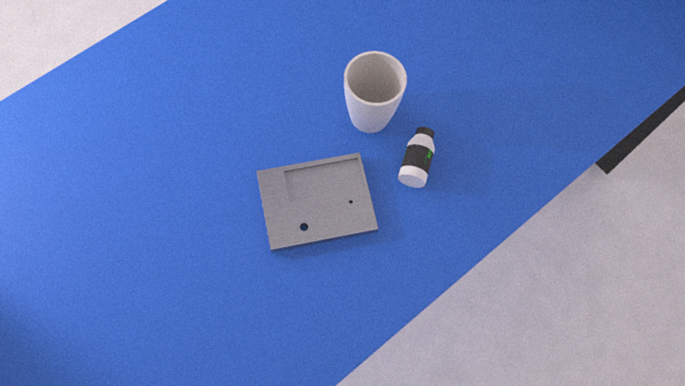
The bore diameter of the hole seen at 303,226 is 1.3 centimetres.
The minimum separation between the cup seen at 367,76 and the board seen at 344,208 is 4.2 centimetres.
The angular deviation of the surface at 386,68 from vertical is 5°.
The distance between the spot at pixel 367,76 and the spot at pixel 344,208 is 21.4 centimetres.
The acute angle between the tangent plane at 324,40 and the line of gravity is 90°.
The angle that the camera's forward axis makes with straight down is 22°.
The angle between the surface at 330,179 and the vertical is 90°.
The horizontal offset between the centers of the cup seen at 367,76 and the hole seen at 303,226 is 22.6 centimetres.
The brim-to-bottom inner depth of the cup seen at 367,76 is 11.4 centimetres.
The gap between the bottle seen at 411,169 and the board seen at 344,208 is 4.9 centimetres.
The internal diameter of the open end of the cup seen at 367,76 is 8.5 centimetres.
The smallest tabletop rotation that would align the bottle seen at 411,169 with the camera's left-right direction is 73°.
